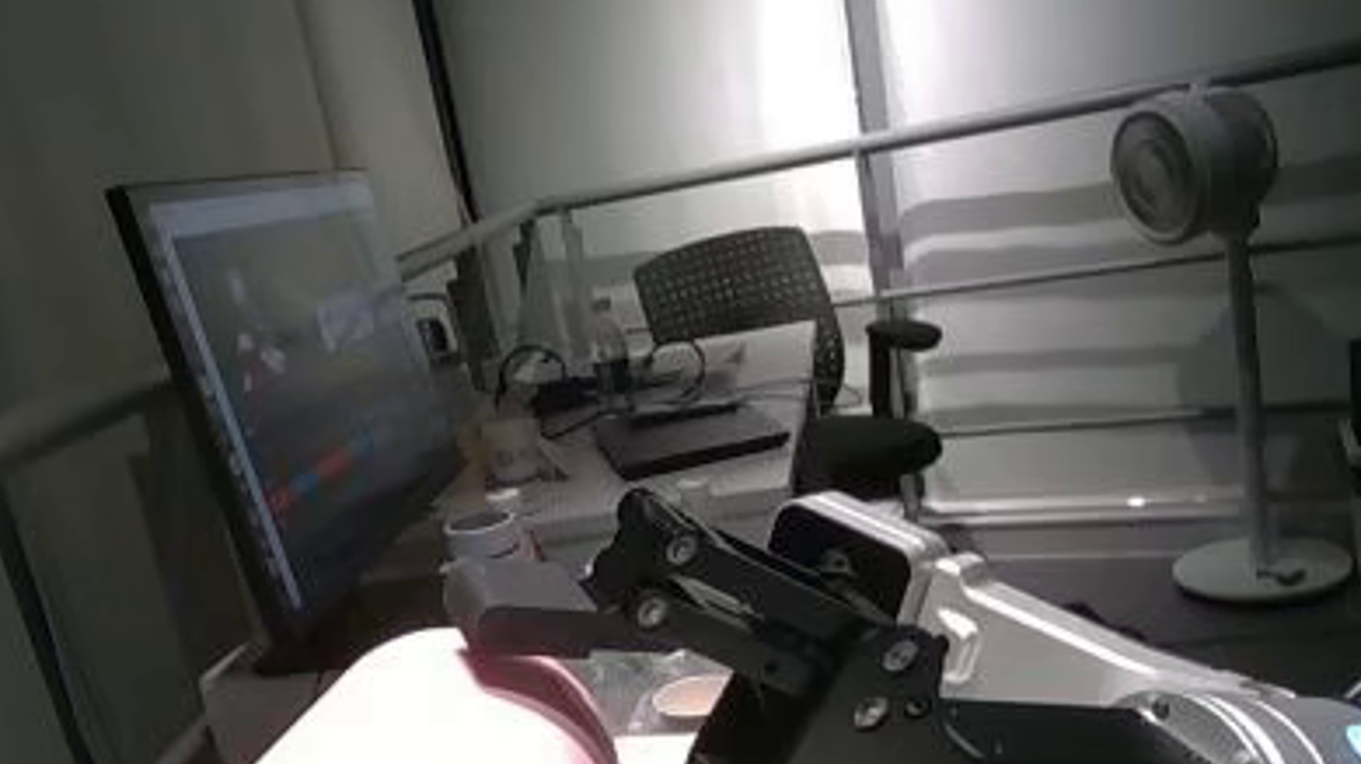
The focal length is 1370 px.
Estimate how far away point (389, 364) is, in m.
1.511
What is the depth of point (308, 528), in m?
1.159
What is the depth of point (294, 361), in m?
1.228
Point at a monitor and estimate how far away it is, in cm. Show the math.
Location: (266, 277)
Edge pixels: (235, 184), (371, 561)
Apparent size = √((371 - 235)² + (561 - 184)²) = 401 px
True size ≈ 35.9 cm
Depth = focal length · true size / apparent size = 1370 · 35.9 / 401 = 122.7 cm
